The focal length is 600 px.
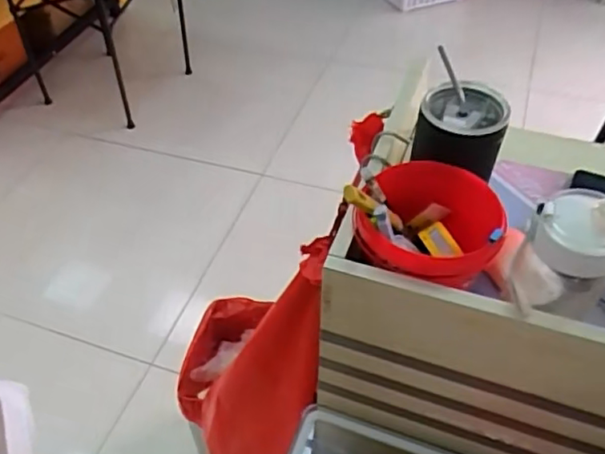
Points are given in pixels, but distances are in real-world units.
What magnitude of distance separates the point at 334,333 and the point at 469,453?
0.21m

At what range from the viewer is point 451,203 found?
0.62m

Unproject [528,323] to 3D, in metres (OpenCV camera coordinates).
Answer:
(0.188, 0.081, 0.520)

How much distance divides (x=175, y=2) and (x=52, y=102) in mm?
609

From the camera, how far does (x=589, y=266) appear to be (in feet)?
1.60

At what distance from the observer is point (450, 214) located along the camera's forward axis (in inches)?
24.84

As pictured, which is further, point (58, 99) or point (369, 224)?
point (58, 99)

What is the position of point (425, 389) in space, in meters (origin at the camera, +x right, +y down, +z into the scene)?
(0.127, 0.170, 0.638)

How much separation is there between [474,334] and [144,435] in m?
1.10

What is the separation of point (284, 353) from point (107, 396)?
866 mm

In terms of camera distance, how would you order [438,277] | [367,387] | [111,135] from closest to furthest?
1. [438,277]
2. [367,387]
3. [111,135]

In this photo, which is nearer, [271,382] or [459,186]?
[459,186]

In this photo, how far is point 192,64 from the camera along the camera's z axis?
7.721 feet

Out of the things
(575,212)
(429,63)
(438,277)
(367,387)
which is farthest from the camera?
(429,63)

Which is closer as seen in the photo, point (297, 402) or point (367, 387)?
point (367, 387)

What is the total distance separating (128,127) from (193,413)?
1.37 meters

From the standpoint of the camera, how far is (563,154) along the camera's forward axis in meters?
0.80

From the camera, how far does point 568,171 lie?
30.97 inches

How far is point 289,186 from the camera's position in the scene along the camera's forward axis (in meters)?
2.06

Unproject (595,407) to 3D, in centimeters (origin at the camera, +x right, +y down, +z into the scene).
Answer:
(25.9, 16.1, 55.7)

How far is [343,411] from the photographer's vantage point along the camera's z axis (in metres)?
0.72

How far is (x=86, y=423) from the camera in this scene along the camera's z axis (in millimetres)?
1441

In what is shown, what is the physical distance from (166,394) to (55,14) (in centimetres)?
141.8
